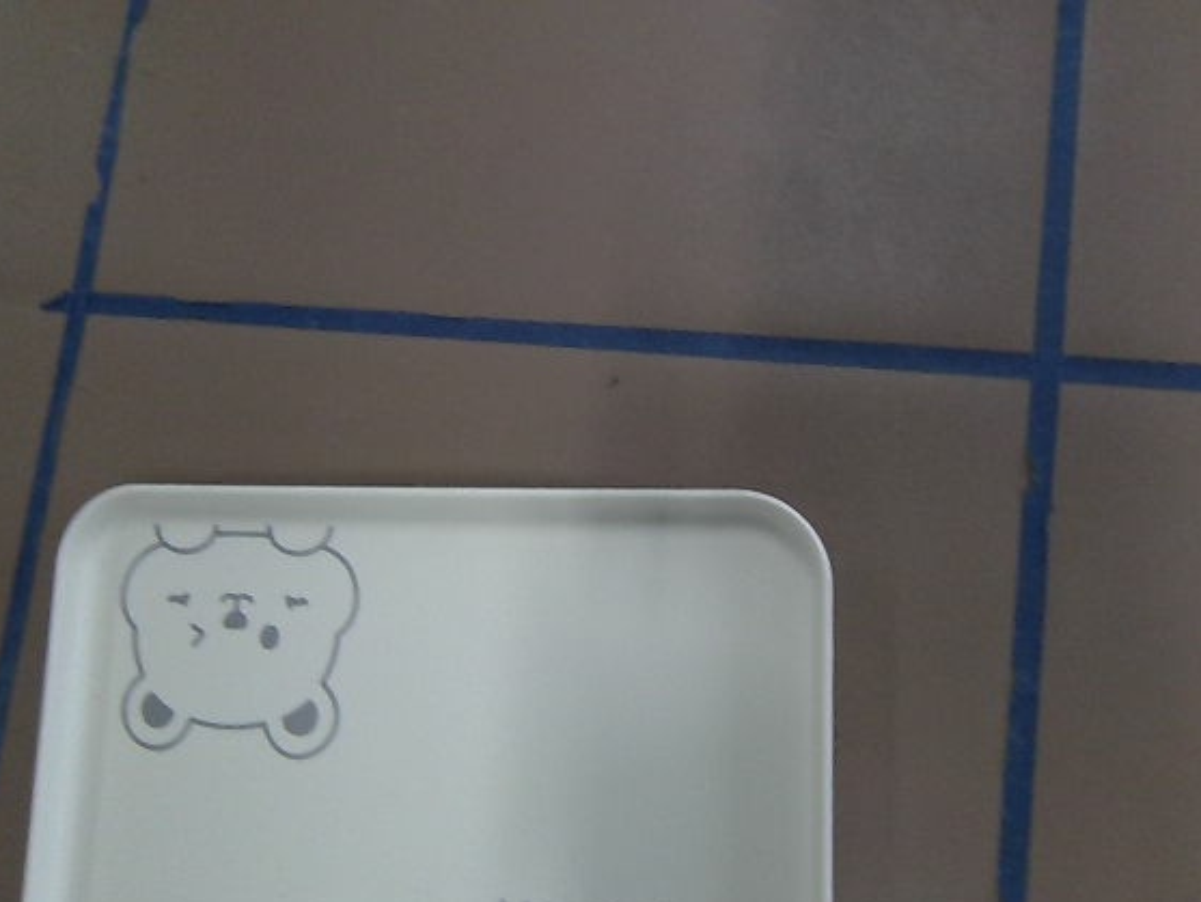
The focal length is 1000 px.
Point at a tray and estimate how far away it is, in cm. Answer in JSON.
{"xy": [404, 760], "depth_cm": 38.0}
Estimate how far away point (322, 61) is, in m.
0.433
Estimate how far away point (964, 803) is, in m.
0.346
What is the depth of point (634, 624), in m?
0.373
